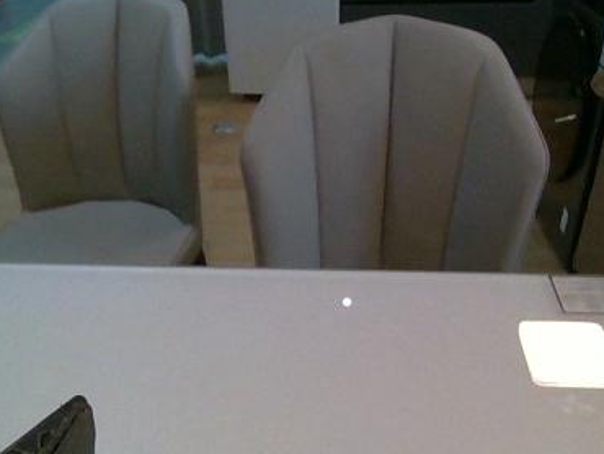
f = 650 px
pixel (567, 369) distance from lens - 0.63 m.
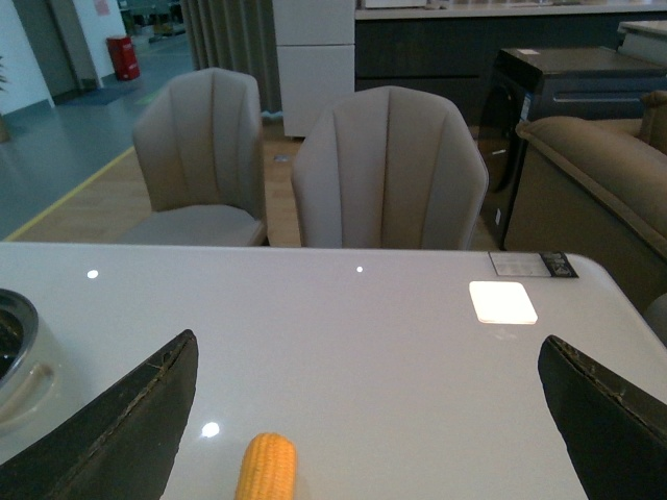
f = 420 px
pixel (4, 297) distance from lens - 0.45 m.
